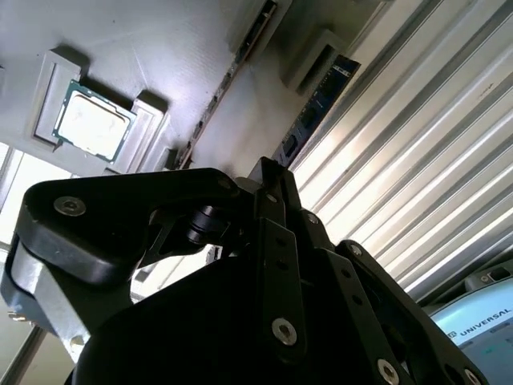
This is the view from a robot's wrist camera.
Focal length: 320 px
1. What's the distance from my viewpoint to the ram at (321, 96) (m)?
The depth is 0.146 m.
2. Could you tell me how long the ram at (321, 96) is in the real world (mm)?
Best guess, 56 mm.
